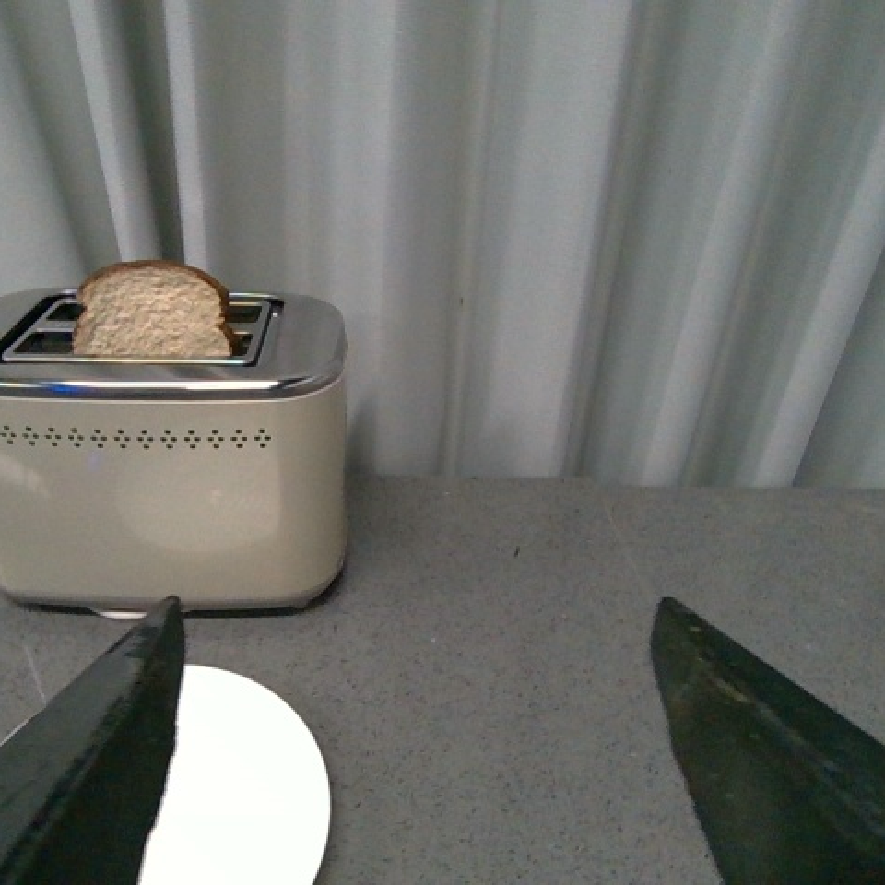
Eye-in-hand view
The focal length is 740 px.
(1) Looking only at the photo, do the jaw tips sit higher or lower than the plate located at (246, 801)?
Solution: Higher.
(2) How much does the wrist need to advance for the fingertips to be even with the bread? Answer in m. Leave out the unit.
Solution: 0.351
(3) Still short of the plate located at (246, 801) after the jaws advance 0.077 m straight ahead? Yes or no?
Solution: Yes.
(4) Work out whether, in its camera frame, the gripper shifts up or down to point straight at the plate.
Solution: down
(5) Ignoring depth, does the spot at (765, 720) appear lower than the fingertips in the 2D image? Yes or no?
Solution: Yes.
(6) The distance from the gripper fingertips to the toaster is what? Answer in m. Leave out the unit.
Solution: 0.364
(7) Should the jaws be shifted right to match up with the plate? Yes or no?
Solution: No.
